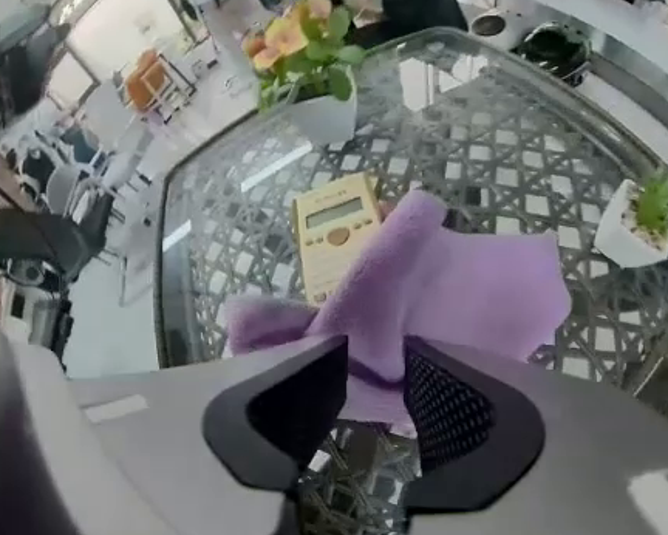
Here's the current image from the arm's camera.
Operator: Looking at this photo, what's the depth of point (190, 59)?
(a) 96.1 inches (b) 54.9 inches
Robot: (a) 96.1 inches
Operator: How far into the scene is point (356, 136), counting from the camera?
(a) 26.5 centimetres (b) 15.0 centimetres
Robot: (a) 26.5 centimetres
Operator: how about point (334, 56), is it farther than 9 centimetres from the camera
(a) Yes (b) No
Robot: (a) Yes
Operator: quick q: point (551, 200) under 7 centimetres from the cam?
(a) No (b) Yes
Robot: (a) No
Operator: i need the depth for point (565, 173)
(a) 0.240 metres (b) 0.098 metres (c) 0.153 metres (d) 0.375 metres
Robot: (c) 0.153 metres
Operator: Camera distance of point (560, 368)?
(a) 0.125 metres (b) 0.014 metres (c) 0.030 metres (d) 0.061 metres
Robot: (a) 0.125 metres
